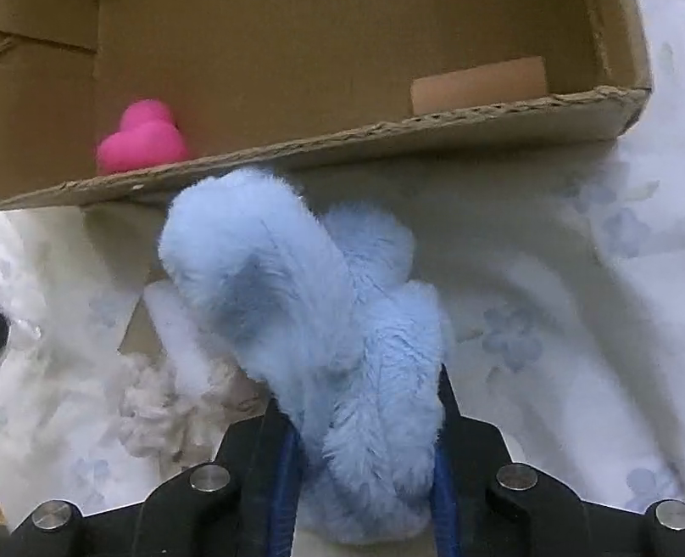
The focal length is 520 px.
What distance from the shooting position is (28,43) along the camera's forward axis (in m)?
0.235

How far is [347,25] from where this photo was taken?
0.663ft

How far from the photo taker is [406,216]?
0.581 feet

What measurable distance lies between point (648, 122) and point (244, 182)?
139 mm

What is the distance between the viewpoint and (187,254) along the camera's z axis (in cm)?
9.3

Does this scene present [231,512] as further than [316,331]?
No

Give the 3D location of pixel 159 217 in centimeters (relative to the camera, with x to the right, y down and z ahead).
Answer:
(-8.9, -2.9, 24.2)

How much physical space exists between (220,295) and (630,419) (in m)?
0.130

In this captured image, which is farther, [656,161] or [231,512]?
[656,161]

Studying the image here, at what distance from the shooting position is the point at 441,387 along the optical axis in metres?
0.107

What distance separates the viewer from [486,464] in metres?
0.086

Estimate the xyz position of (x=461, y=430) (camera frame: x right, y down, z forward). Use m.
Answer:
(0.023, 0.029, 0.096)

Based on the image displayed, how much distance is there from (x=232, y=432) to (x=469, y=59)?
157mm

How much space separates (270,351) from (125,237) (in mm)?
185

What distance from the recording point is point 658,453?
5.45 inches

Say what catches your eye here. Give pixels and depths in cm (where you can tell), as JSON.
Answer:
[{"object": "blue plush toy", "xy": [318, 314], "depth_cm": 9.9}, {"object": "cardboard box", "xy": [301, 161]}]

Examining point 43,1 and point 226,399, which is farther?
point 43,1

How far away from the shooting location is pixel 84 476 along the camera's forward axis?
25.2 cm
